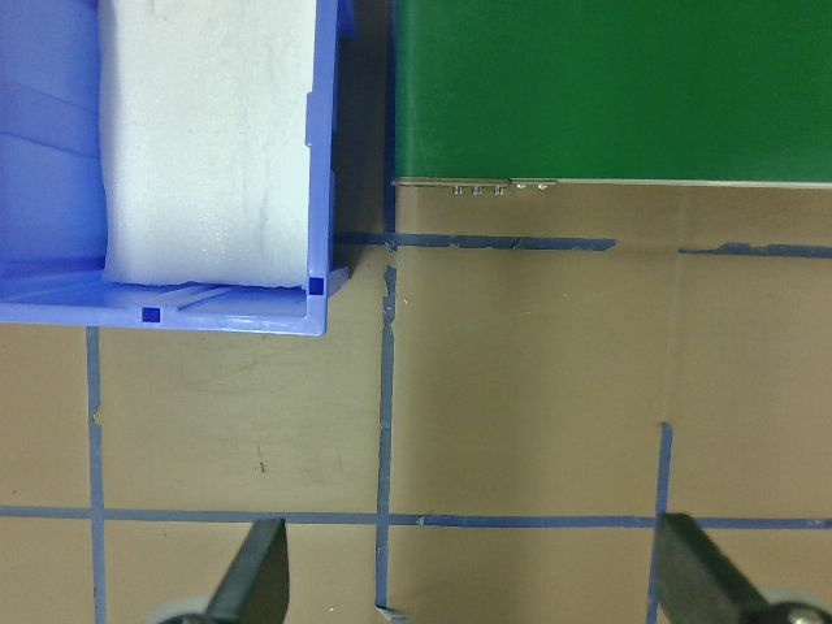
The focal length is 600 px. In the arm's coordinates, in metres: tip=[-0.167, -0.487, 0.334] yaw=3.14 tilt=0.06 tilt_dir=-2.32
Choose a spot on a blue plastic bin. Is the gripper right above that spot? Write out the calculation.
Blue plastic bin: at (53, 211)
Going straight down, the gripper lands at: (422, 355)
Error right in the image ≈ -0.240 m
Error up in the image ≈ 0.114 m
Image right, in the arm's axes = (cos(yaw), sin(yaw)) = (cos(3.14), sin(3.14)) = (-1.000, 0.002)
Image up, in the arm's axes = (-sin(yaw), cos(yaw)) = (-0.002, -1.000)
Move = error right * image right + error up * image up = -0.240 * (-1.000, 0.002) + 0.114 * (-0.002, -1.000) = (0.240, -0.114) m
Target = tip + move = (-0.167, -0.487) + (0.240, -0.114) = (0.073, -0.601) m
Distance to move = sqrt(0.240^2 + (-0.114)^2) = 0.266 m
Lined up (within 0.02 m)? 0.266 >= 0.02, so no
